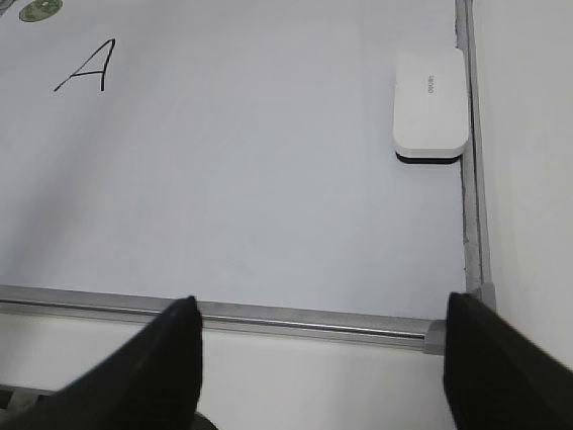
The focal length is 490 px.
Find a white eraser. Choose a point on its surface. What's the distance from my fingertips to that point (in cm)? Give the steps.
Where the fingertips would meet: at (320, 328), depth ≈ 12.1 cm
White eraser: at (432, 108), depth ≈ 43.5 cm
Ahead = object depth − fingertip depth = 43.5 − 12.1 = 31.4 cm
Right of the fingertips ≈ 9.4 cm
Down from the fingertips ≈ -12.7 cm
Total distance = √(ahead² + right² + down²) = √(31.4² + 9.4² + (-12.7)²) = 35.2 cm
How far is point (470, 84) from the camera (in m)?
0.472
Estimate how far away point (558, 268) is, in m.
0.360
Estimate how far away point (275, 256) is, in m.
0.386
